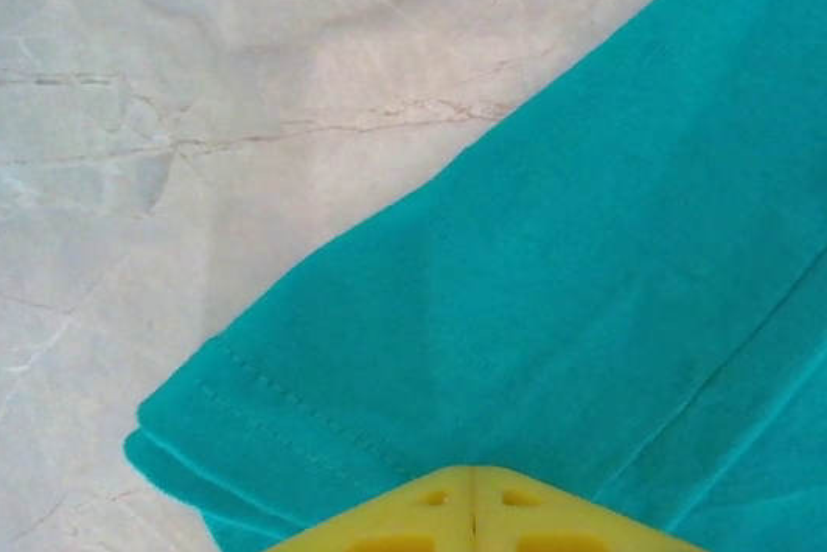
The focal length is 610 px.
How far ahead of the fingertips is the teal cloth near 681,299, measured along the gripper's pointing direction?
approx. 0.009 m
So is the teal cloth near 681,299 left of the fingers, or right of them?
right
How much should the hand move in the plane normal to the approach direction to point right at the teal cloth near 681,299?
right 0.030 m, up 0.030 m
